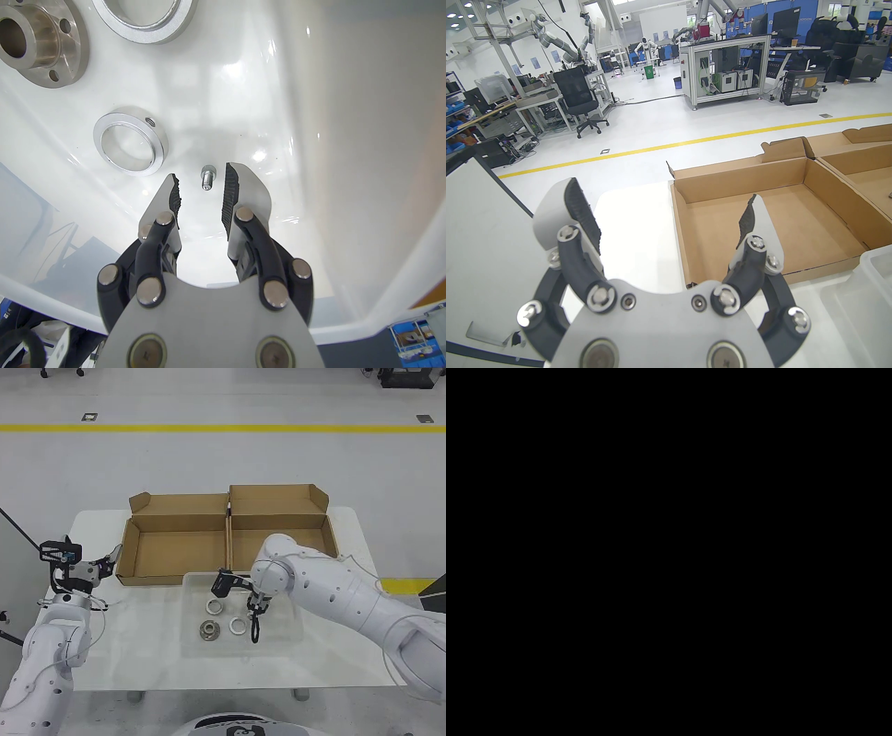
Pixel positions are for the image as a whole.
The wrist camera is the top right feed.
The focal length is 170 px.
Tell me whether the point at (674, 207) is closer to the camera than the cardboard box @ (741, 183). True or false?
True.

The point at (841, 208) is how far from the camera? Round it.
About 29 centimetres.

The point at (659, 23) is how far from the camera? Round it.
Estimated at 493 centimetres.

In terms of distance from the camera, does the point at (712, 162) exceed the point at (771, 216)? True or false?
True.

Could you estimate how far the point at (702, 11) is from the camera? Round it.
Roughly 239 centimetres.

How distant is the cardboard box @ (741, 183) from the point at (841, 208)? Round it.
19 centimetres

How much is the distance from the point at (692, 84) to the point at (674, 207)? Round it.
Somewhere around 294 centimetres.

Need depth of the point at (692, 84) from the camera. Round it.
That's 267 centimetres.

